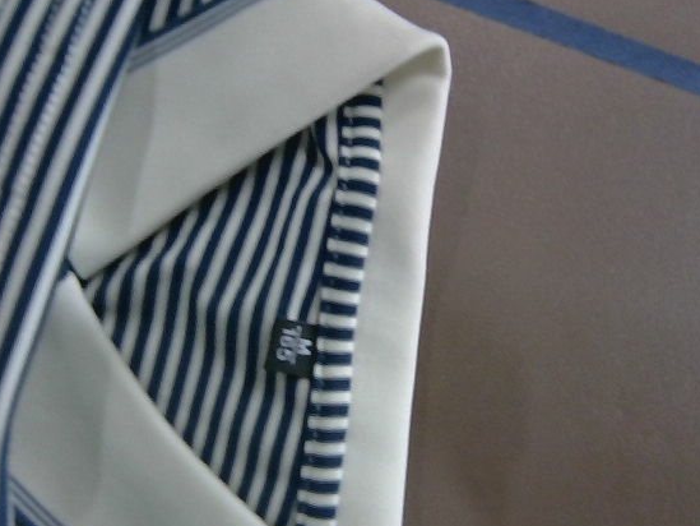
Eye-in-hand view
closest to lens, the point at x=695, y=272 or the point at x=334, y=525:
point at x=334, y=525
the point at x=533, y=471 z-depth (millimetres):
180
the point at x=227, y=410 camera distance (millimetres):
159
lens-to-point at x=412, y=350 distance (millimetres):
167
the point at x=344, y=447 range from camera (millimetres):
157
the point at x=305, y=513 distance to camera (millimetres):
156
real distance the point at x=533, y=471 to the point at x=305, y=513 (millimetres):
73
